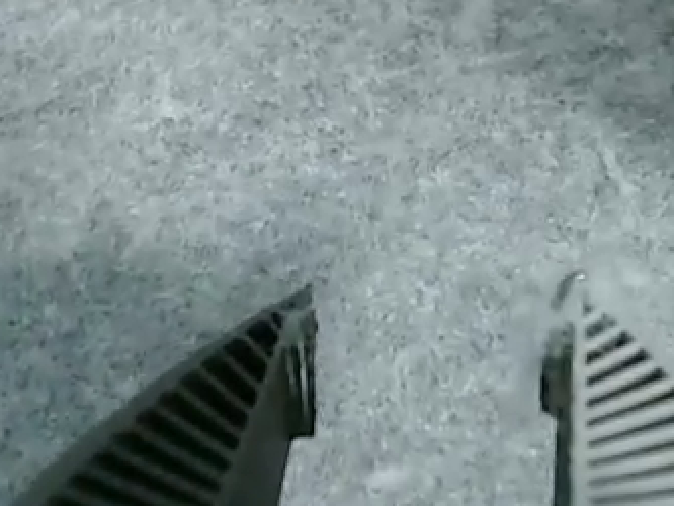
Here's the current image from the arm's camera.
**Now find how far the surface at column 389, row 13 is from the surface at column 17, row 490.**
140 mm

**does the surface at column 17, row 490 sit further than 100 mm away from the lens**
yes

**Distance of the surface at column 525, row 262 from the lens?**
199 mm

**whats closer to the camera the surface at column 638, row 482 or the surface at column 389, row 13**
the surface at column 638, row 482

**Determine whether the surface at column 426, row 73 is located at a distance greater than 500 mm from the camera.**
no

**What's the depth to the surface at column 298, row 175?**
215 mm

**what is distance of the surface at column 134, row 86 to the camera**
231 mm

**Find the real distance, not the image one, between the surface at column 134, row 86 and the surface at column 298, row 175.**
51 mm

